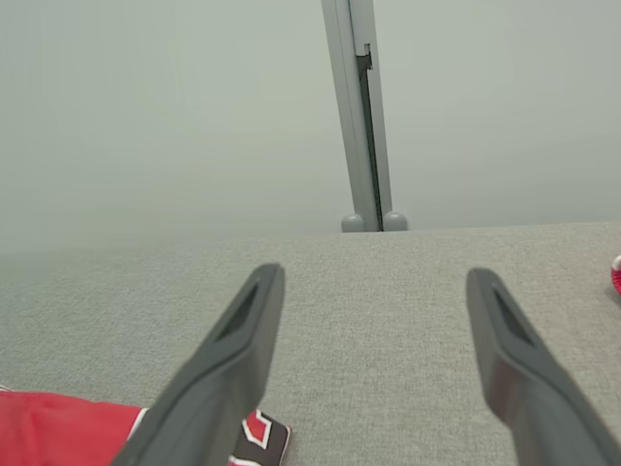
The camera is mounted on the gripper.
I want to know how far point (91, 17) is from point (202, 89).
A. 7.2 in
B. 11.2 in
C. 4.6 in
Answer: A
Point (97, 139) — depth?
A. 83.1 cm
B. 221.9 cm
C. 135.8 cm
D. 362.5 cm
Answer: A
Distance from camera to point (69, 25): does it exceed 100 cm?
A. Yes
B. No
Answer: B
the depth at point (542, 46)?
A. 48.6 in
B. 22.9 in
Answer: B
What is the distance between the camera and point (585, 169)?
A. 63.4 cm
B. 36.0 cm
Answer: A
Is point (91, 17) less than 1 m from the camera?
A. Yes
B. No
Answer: A
